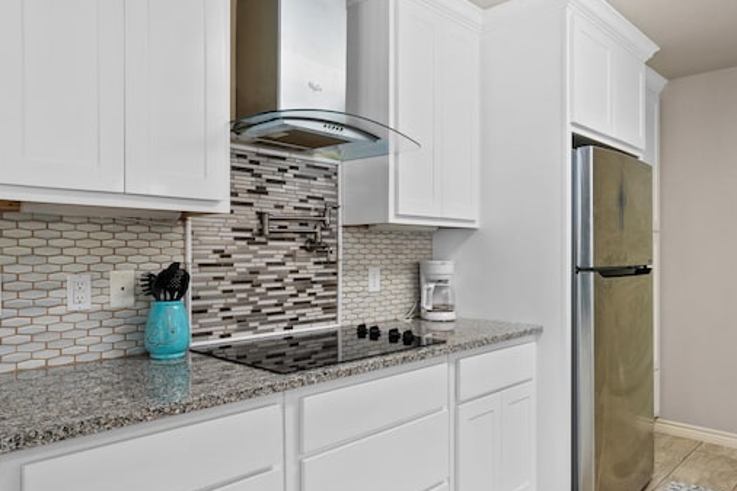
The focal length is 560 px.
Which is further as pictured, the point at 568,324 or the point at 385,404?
the point at 568,324

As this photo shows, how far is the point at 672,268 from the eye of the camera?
385 cm

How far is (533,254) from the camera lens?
8.55 ft

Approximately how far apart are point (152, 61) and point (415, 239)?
171 centimetres

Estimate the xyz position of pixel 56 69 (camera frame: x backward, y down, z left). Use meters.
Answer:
(-1.41, -0.44, 0.78)

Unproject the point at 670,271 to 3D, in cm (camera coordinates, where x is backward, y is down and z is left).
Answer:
(-386, 18, -208)

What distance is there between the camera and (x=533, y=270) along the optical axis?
103 inches

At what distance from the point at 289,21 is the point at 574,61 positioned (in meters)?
1.32

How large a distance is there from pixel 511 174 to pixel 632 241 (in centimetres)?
69

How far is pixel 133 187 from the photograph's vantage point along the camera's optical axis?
5.06ft

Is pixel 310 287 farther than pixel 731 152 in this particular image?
No

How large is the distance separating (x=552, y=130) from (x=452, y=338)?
1.07 meters

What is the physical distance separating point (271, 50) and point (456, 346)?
49.9 inches

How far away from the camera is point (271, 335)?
2272mm

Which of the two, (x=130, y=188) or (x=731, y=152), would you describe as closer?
(x=130, y=188)

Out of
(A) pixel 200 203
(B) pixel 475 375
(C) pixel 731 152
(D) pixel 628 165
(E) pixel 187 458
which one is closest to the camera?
(E) pixel 187 458

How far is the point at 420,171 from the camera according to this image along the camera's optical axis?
247 cm

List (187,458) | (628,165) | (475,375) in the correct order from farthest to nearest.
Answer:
(628,165), (475,375), (187,458)

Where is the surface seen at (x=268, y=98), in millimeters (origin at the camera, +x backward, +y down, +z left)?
(-1993, -517, 351)

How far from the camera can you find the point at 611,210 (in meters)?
2.59

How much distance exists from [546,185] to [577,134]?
0.97 feet

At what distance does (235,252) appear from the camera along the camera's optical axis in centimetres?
216

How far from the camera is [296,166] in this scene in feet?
7.84
